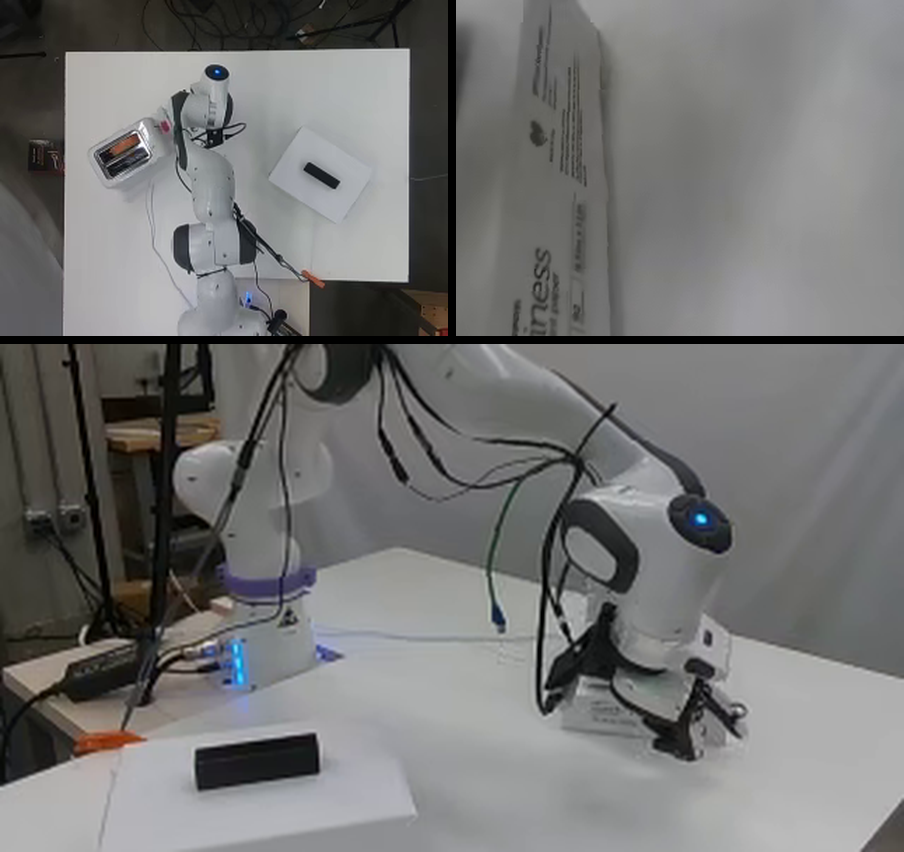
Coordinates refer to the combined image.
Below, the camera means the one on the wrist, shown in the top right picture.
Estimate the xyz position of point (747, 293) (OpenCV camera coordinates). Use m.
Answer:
(0.021, 0.040, 0.135)

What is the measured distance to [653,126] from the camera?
17.7 cm

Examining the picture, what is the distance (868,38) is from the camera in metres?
0.149

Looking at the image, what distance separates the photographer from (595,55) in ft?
0.678

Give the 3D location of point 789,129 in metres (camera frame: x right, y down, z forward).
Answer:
(0.037, -0.013, 0.148)

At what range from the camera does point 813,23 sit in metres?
0.162

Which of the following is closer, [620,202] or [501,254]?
[501,254]

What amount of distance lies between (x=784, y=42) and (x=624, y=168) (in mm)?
81

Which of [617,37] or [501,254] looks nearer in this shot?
[501,254]

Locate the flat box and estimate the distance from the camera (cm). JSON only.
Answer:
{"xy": [554, 210], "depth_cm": 14.4}

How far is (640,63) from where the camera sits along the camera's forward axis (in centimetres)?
19.8

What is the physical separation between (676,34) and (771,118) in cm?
7.0

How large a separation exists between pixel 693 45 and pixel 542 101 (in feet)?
0.234

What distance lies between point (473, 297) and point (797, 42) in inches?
5.40

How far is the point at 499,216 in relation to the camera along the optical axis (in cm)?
12.2

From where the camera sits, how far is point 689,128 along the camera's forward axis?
16.8 cm

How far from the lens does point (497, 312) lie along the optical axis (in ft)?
0.365
